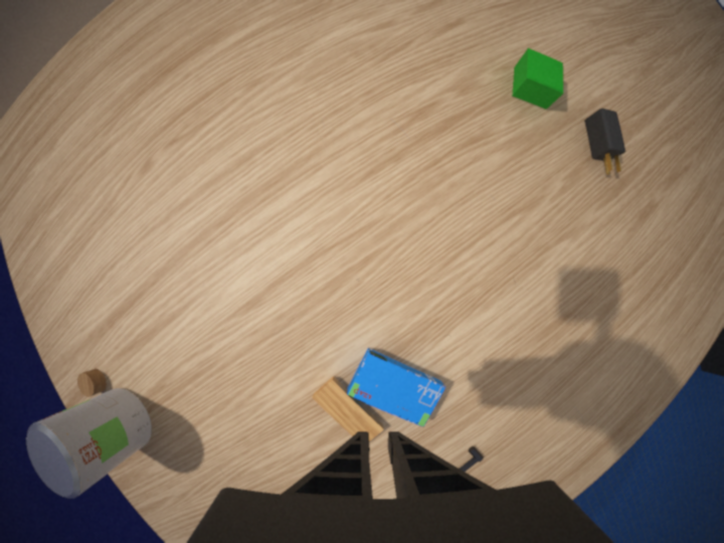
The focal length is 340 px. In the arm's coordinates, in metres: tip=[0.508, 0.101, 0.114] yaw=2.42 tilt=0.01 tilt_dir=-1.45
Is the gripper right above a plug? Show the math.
Plug: at (605, 138)
Spot straight below the gripper: (370, 369)
Offset right in the image ≈ 0.222 m
Offset up in the image ≈ 0.209 m
Image right, in the arm's axes = (cos(yaw), sin(yaw)) = (cos(2.42), sin(2.42)) = (-0.751, 0.661)
Image up, in the arm's axes = (-sin(yaw), cos(yaw)) = (-0.661, -0.751)
Move = offset right × image right + offset up × image up = 0.222 × (-0.751, 0.661) + 0.209 × (-0.661, -0.751) = (-0.305, -0.010) m
Target = tip + move = (0.508, 0.101) + (-0.305, -0.010) = (0.203, 0.091) m
Length of the move = √((-0.305)² + (-0.010)²) = 0.305 m
Lined up (within 0.02 m)? 0.305 ≥ 0.02, so no
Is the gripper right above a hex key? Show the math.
Hex key: at (474, 460)
Spot straight below the gripper: (370, 369)
Offset right in the image ≈ 0.100 m
Offset up in the image ≈ -0.095 m
Image right, in the arm's axes = (cos(yaw), sin(yaw)) = (cos(2.42), sin(2.42)) = (-0.751, 0.661)
Image up, in the arm's axes = (-sin(yaw), cos(yaw)) = (-0.661, -0.751)
Move = offset right × image right + offset up × image up = 0.100 × (-0.751, 0.661) + (-0.095) × (-0.661, -0.751) = (-0.012, 0.137) m
Target = tip + move = (0.508, 0.101) + (-0.012, 0.137) = (0.496, 0.238) m
Length of the move = √((-0.012)² + 0.137²) = 0.138 m
Lined up (within 0.02 m)? 0.138 ≥ 0.02, so no
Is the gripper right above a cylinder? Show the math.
Cylinder: at (92, 382)
Spot straight below the gripper: (370, 369)
Offset right in the image ≈ -0.274 m
Offset up in the image ≈ -0.043 m
Image right, in the arm's axes = (cos(yaw), sin(yaw)) = (cos(2.42), sin(2.42)) = (-0.751, 0.661)
Image up, in the arm's axes = (-sin(yaw), cos(yaw)) = (-0.661, -0.751)
Move = offset right × image right + offset up × image up = -0.274 × (-0.751, 0.661) + (-0.043) × (-0.661, -0.751) = (0.234, -0.149) m
Target = tip + move = (0.508, 0.101) + (0.234, -0.149) = (0.742, -0.048) m
Length of the move = √(0.234² + (-0.149)²) = 0.277 m
Lined up (within 0.02 m)? 0.277 ≥ 0.02, so no
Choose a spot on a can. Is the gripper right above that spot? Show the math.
Can: at (87, 440)
Spot straight below the gripper: (370, 369)
Offset right in the image ≈ -0.217 m
Offset up in the image ≈ -0.063 m
Image right, in the arm's axes = (cos(yaw), sin(yaw)) = (cos(2.42), sin(2.42)) = (-0.751, 0.661)
Image up, in the arm's axes = (-sin(yaw), cos(yaw)) = (-0.661, -0.751)
Move = offset right × image right + offset up × image up = -0.217 × (-0.751, 0.661) + (-0.063) × (-0.661, -0.751) = (0.205, -0.096) m
Target = tip + move = (0.508, 0.101) + (0.205, -0.096) = (0.713, 0.005) m
Length of the move = √(0.205² + (-0.096)²) = 0.226 m
Lined up (within 0.02 m)? 0.226 ≥ 0.02, so no
